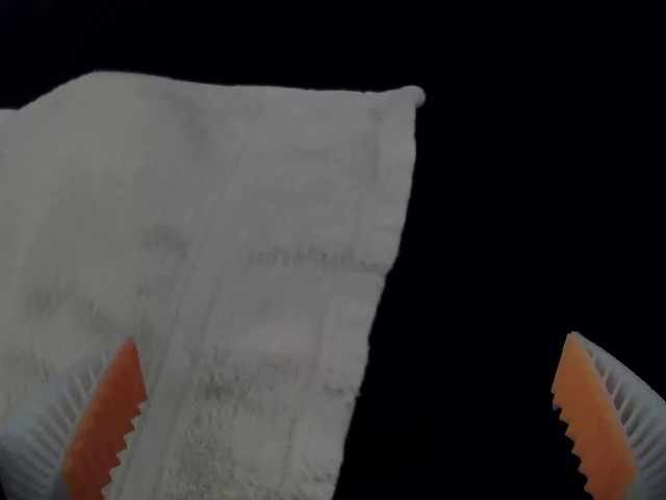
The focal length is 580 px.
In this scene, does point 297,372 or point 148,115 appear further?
point 148,115

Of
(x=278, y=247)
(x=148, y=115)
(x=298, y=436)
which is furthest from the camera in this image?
(x=148, y=115)

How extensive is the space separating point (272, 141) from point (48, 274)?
128 mm

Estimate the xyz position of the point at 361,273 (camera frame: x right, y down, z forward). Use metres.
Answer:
(0.008, 0.005, 0.219)

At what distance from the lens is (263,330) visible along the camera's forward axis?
8.63 inches

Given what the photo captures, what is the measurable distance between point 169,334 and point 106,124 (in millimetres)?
127

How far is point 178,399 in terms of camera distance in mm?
214

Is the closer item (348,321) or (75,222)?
(348,321)

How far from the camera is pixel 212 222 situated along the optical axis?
0.800 feet

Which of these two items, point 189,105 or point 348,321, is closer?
point 348,321

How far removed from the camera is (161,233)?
0.806ft

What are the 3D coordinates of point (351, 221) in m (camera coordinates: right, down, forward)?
(0.004, -0.016, 0.230)

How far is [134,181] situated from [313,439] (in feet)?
0.49

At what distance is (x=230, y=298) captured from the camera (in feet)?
0.75

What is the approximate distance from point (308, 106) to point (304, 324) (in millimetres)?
105

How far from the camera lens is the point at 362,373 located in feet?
0.67

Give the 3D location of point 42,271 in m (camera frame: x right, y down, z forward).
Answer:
(-0.148, 0.005, 0.250)

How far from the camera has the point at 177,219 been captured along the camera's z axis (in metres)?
0.25

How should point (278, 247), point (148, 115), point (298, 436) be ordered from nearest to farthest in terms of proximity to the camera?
point (298, 436), point (278, 247), point (148, 115)

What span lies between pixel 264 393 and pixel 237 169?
10.2 centimetres

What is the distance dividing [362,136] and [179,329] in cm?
11.2

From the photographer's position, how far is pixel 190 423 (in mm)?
209

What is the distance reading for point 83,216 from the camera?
258mm
